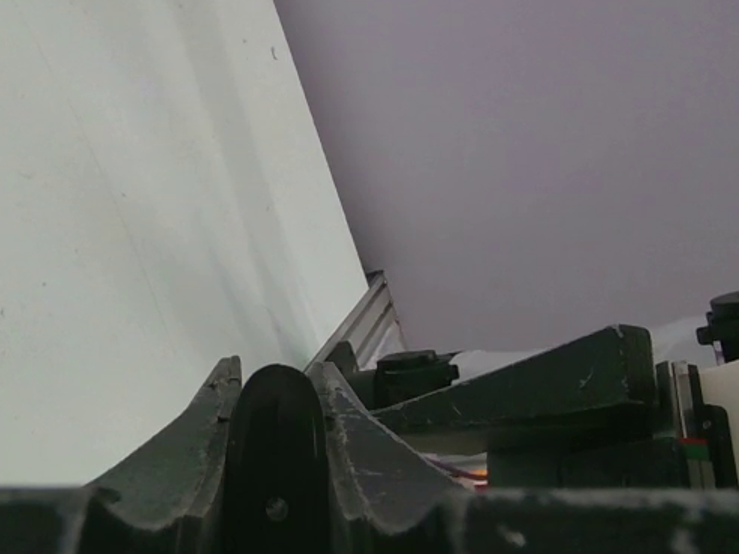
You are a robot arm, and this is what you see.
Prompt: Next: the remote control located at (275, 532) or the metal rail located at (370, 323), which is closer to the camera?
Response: the remote control

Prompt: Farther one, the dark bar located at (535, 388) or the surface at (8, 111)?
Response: the surface at (8, 111)

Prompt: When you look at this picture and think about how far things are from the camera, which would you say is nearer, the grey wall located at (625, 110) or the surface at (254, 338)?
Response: the surface at (254, 338)

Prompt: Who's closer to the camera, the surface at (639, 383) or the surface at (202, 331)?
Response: the surface at (639, 383)

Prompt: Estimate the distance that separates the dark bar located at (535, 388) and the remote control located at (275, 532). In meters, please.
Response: 0.118 meters

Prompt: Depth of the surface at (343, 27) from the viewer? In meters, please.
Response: 0.828 meters

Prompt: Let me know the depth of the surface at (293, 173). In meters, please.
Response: 0.725 meters

